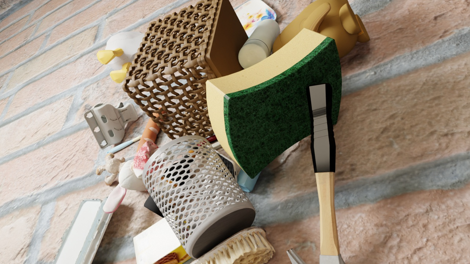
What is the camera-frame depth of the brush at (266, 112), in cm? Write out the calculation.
Edges: (214, 133), (341, 66)
Actual size parallel to the image plane ~ 26.7 cm
Size in pixels = sqrt((341 - 214)**2 + (133 - 66)**2) = 144 px
Focal length ~ 340 px
Depth = focal length * actual size / size in pixels = 340 * 26.7 / 144 = 63.0 cm
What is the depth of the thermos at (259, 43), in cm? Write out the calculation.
Edges: (276, 21), (243, 68)
Actual size parallel to the image plane ~ 14.3 cm
Size in pixels = sqrt((276 - 243)**2 + (68 - 21)**2) = 57 px
Depth = focal length * actual size / size in pixels = 340 * 14.3 / 57 = 85.3 cm
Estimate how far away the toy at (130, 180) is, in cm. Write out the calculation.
Edges: (152, 140), (105, 212)
Actual size parallel to the image plane ~ 20.1 cm
Size in pixels = sqrt((152 - 105)**2 + (212 - 140)**2) = 86 px
Depth = focal length * actual size / size in pixels = 340 * 20.1 / 86 = 79.5 cm
